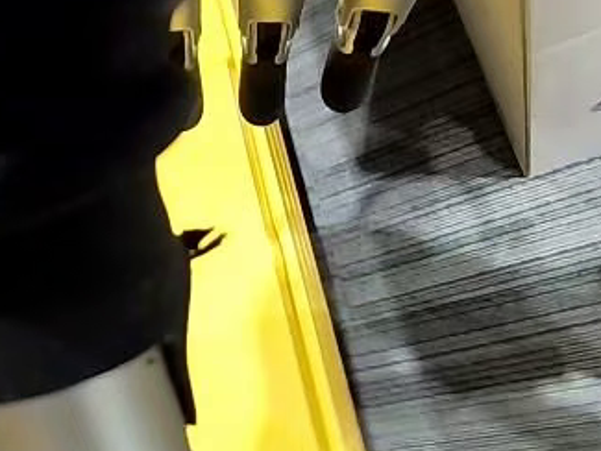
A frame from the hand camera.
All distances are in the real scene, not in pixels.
From the spot at x=178, y=376, how far is the spot at x=137, y=363?
9 mm.
Estimate the camera's range to the spot at x=137, y=363.
68 mm.
In this picture, how far from the camera is the spot at x=54, y=348?
61 mm.
how far away is the spot at x=178, y=376 from the camera in this shot
76 mm.
How far does the camera sit from the spot at x=564, y=265?
562 mm.
Please report the distance between the lens and the spot at x=343, y=154.
635 mm.
How far is the spot at x=561, y=403 from where the picture was taken?
558 mm.
depth of the spot at x=568, y=139
477 mm.
